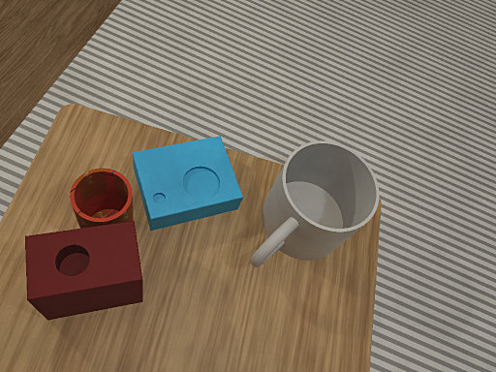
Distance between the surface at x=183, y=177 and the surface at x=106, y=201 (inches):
2.7
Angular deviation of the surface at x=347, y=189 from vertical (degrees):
0
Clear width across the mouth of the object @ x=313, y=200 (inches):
3.1
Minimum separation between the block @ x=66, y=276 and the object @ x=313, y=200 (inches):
3.4
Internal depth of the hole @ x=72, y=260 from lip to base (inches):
0.7
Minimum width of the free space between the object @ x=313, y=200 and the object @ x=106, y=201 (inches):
3.9
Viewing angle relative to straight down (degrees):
29
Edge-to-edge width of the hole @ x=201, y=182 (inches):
1.3
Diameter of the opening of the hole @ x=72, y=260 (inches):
0.9
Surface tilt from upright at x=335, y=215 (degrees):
89
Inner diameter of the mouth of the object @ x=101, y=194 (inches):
1.5
